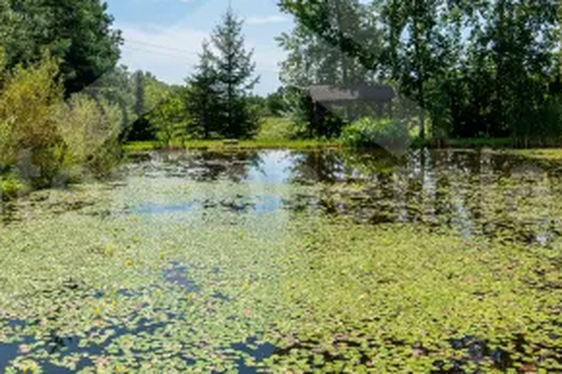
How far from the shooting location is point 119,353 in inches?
201

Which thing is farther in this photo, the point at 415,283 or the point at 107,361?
the point at 415,283

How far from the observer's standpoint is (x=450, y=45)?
2979 cm

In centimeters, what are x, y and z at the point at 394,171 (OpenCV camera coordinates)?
(324, -54, 1789)

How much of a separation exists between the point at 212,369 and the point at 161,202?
26.6 feet

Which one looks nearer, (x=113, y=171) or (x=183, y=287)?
(x=183, y=287)

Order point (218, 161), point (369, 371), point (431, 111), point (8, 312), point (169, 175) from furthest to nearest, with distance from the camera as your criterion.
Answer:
point (431, 111) → point (218, 161) → point (169, 175) → point (8, 312) → point (369, 371)

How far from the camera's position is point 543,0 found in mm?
29155

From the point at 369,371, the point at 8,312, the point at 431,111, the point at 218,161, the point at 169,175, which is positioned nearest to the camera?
the point at 369,371

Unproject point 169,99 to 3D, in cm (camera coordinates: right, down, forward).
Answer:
(-564, -445, 2973)

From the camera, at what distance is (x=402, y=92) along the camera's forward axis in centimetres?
2954

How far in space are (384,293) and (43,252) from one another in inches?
181

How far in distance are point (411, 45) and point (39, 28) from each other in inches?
733

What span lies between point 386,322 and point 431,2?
26.2 m

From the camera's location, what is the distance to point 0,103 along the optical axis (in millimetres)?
13587

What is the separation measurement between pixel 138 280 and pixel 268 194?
684cm

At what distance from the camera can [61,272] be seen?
7382 millimetres

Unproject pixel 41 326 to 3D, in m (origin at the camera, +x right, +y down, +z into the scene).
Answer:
(-2.23, 1.26, 5.69)

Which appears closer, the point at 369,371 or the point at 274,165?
the point at 369,371

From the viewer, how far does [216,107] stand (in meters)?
35.2

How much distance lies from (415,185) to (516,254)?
6.87m

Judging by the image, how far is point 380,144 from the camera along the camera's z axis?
844 inches

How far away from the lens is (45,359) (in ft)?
16.3
